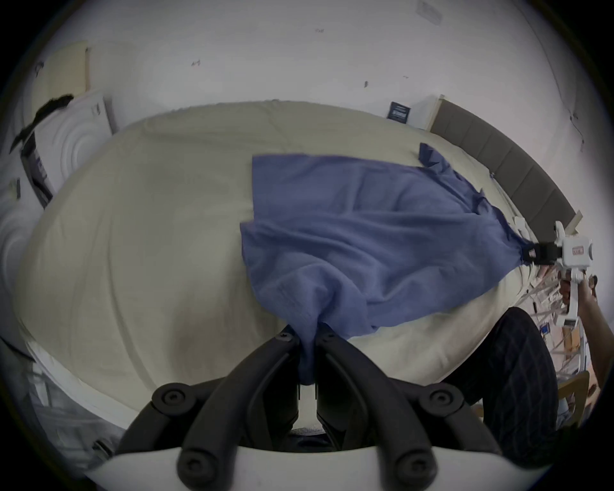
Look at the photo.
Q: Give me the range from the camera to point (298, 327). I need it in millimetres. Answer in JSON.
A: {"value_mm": 98}
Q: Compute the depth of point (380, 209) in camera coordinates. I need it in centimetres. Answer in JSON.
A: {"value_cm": 23.5}
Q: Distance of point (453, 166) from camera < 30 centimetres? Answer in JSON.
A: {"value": false}
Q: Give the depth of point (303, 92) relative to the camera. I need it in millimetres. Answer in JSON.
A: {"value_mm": 789}
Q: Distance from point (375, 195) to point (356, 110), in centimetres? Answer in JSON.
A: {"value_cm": 94.2}
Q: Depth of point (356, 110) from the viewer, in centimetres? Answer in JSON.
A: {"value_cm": 84.1}
